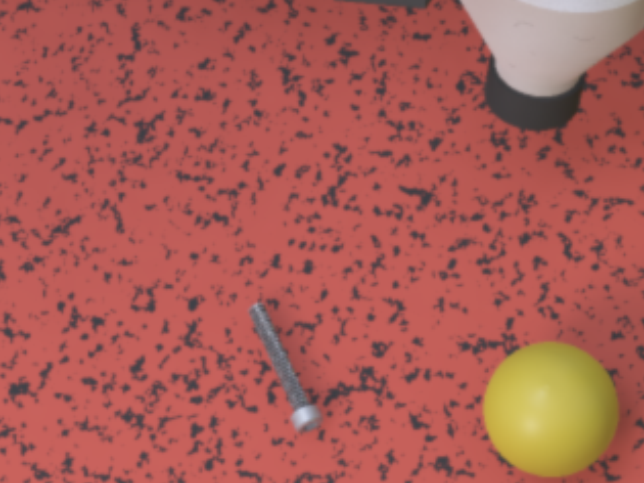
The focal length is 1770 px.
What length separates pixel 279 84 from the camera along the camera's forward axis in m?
0.608

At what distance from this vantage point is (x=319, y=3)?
618 mm

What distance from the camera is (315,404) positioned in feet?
1.839

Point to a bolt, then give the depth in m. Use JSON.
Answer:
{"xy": [285, 371], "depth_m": 0.559}

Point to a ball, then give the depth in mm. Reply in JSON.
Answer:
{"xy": [550, 410], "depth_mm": 505}

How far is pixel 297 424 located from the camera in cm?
55.1

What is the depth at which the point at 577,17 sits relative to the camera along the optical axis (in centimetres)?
48.2

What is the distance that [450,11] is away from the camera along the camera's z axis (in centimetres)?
60.7
